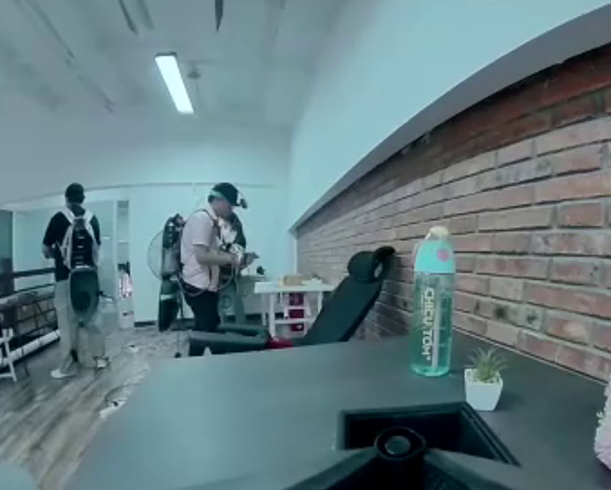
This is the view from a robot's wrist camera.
[request] If you measured straight from the surface at (427, 257) to the surface at (423, 94) with a ruler, what would you get? [centimetres] Format: JSON
[reply] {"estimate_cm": 62.2}
[request] How far apart, point to point, are the surface at (255, 214) and the surface at (608, 248)? [centimetres] Format: JSON
[reply] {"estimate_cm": 456.4}
[request] whats closer to the camera the surface at (423, 94) or the surface at (255, 214)
Format: JSON
[reply] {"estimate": "surface at (423, 94)"}
[request] Depth order question: does the surface at (608, 248) come after the surface at (219, 125) going away from the camera? Format: JSON
[reply] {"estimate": false}
[request] What's the additional depth of the surface at (268, 226) compared with the surface at (217, 366)? [centimetres] Format: JSON
[reply] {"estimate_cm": 409.4}
[request] What distance separates the surface at (427, 257) from the camera? [centimetres] Format: JSON
[reply] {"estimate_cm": 44.7}
[request] Between the surface at (219, 125) and the surface at (268, 226), what's the distance? [centimetres] Format: JSON
[reply] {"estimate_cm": 180.6}
